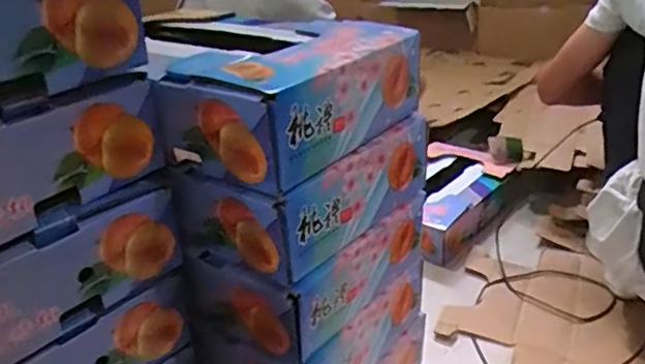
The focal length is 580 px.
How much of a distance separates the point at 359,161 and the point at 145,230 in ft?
0.698

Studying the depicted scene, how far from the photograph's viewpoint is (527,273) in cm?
116.0

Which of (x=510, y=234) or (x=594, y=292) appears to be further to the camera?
(x=510, y=234)

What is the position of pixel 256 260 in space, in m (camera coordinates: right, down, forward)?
(-0.061, 0.073, 0.539)

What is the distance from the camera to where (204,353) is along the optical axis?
2.053 ft

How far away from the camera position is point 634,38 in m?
0.964

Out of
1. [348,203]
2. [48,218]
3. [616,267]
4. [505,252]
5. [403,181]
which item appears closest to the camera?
[48,218]

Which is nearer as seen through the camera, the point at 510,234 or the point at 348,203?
the point at 348,203

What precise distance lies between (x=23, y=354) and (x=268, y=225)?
22.1cm

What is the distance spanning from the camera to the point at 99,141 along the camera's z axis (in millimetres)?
483

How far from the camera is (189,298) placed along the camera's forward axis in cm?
59.7

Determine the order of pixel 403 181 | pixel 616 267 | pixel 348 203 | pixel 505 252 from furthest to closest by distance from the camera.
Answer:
pixel 505 252 → pixel 616 267 → pixel 403 181 → pixel 348 203

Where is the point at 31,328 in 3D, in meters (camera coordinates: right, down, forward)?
(-0.232, 0.117, 0.459)

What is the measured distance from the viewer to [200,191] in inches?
21.36

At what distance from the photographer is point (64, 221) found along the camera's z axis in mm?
462

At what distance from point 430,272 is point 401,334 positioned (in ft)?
1.418

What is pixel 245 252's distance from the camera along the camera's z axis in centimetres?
54.5

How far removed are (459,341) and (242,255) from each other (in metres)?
0.596

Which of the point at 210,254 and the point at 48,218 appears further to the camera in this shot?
the point at 210,254

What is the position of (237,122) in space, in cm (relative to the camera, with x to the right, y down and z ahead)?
(-7.2, -5.0, 48.6)

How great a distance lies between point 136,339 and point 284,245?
17.9 centimetres

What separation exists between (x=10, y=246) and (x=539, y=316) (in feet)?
2.982

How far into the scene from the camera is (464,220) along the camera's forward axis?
124.3 cm
